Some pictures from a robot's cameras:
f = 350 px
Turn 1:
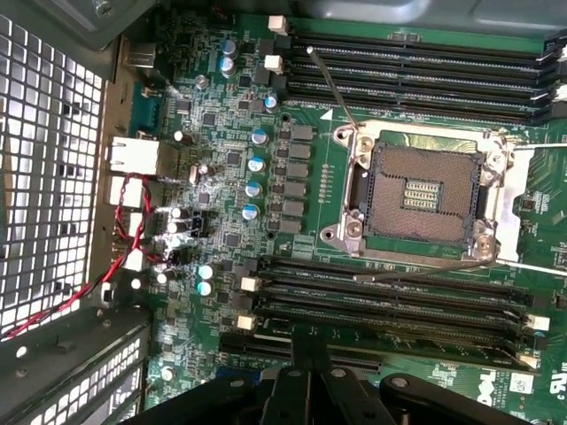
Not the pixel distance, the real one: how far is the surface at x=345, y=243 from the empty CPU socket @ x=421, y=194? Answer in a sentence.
The distance of the surface at x=345, y=243 from the empty CPU socket @ x=421, y=194 is about 5.0cm.

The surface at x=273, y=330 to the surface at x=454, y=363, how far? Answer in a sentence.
The 3D distance between the surface at x=273, y=330 and the surface at x=454, y=363 comes to 8.8cm.

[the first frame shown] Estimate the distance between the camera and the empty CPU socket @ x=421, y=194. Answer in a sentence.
The distance between the camera and the empty CPU socket @ x=421, y=194 comes out to 19.1cm.

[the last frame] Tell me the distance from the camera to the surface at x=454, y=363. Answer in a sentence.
The picture puts the surface at x=454, y=363 at a depth of 16.3cm.

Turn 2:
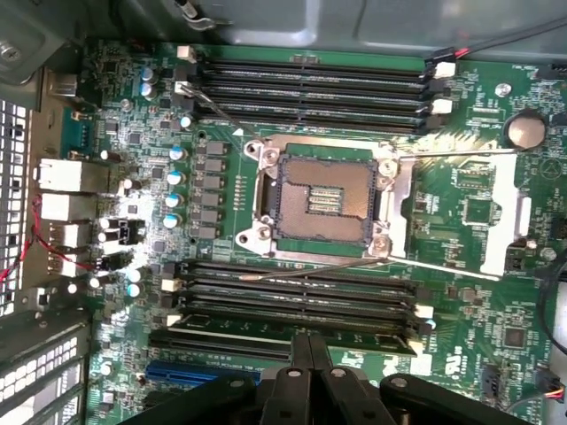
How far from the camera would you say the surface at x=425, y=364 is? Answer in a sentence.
The distance between the lens and the surface at x=425, y=364 is 21.2cm.

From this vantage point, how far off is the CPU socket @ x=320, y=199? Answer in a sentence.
The camera sees the CPU socket @ x=320, y=199 at a depth of 21.3cm.

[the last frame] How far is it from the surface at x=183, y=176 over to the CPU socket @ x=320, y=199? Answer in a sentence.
In the real scene, the surface at x=183, y=176 and the CPU socket @ x=320, y=199 are separated by 8.6cm, point to point.

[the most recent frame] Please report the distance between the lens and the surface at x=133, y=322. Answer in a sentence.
The surface at x=133, y=322 lies at roughly 22.4cm from the camera.

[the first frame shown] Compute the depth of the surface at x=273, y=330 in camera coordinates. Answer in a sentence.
The estimated depth of the surface at x=273, y=330 from the camera is 18.1cm.

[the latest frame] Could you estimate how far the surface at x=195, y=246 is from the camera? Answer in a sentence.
Looking through the camera, the surface at x=195, y=246 is about 22.0cm away.

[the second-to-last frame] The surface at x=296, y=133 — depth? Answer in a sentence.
Measured from the camera, the surface at x=296, y=133 is 19.0cm away.

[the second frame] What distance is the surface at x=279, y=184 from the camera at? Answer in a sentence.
In camera coordinates, the surface at x=279, y=184 has a depth of 21.3cm.

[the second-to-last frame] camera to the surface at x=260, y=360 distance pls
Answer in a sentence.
The z-distance from the camera to the surface at x=260, y=360 is 20.1cm.

